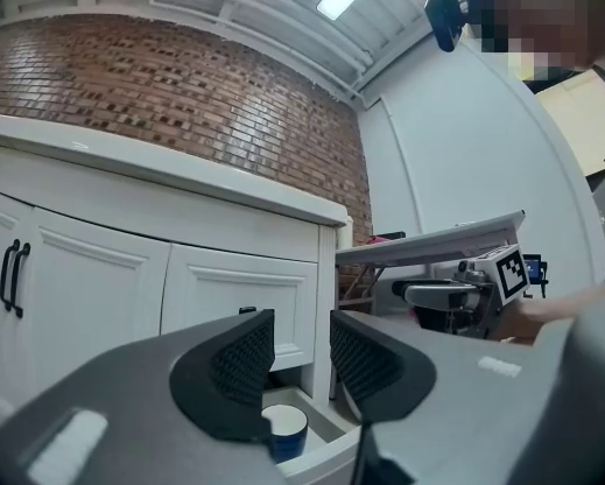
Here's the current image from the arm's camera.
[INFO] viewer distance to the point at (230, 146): 32.5 inches
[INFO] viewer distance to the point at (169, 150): 8.9 inches
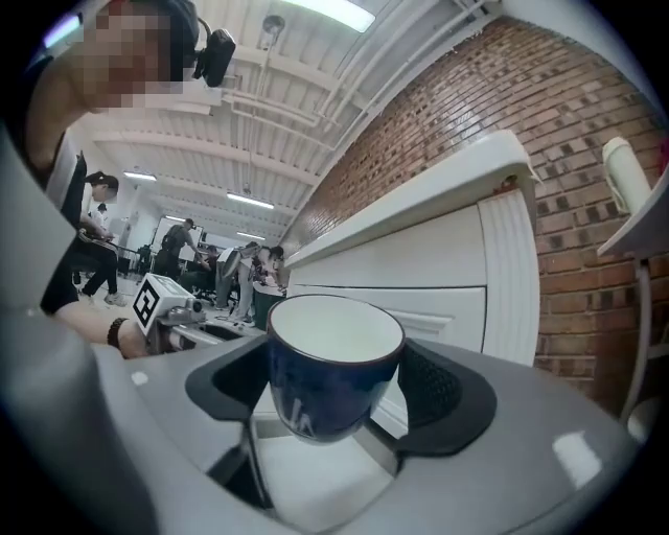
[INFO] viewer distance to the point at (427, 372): 2.3 inches
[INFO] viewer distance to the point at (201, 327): 7.5 inches
